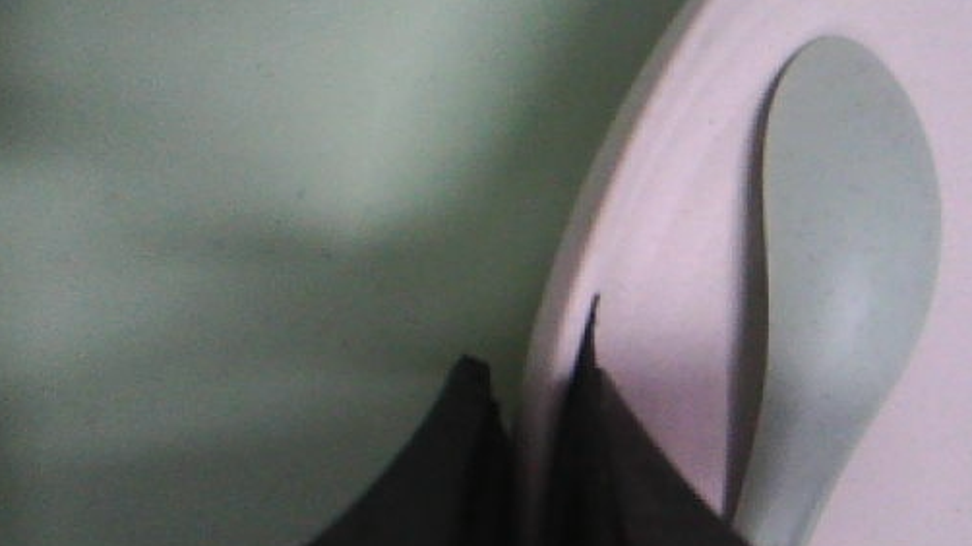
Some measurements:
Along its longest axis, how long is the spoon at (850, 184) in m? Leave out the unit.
0.076
